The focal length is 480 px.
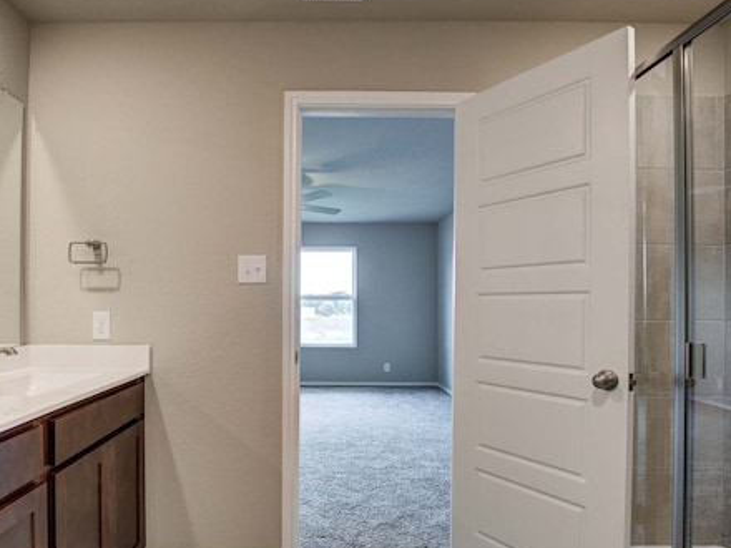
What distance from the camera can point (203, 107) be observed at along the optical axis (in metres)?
2.16

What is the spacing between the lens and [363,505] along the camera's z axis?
109 inches

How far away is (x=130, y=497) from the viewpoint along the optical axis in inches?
72.2

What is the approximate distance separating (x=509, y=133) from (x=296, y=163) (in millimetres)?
882

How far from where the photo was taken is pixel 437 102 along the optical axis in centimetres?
226

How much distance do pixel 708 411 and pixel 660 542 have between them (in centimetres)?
57

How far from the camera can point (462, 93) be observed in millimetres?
2273

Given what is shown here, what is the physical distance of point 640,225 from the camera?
219cm

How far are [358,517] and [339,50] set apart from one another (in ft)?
7.78

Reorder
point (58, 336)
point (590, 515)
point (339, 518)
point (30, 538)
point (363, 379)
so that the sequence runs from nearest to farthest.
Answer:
point (30, 538) < point (590, 515) < point (58, 336) < point (339, 518) < point (363, 379)

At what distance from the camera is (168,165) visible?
6.99 feet

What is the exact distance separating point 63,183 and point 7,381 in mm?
906

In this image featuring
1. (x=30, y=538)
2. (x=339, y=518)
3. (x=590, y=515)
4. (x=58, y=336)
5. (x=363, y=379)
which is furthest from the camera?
(x=363, y=379)

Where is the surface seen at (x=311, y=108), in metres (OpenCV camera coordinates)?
(-0.26, -0.74, 2.22)

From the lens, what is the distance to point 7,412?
45.5 inches

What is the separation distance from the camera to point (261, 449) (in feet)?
6.89

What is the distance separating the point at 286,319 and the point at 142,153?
100 cm

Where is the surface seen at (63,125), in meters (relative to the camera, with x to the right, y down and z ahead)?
(-1.37, -0.68, 2.08)

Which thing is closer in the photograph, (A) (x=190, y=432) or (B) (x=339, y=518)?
(A) (x=190, y=432)

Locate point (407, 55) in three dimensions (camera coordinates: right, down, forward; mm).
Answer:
(173, -973, 2268)

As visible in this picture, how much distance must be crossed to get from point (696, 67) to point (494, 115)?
647mm

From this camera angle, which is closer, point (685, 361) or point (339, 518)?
point (685, 361)

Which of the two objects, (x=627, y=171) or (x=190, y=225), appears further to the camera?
(x=190, y=225)
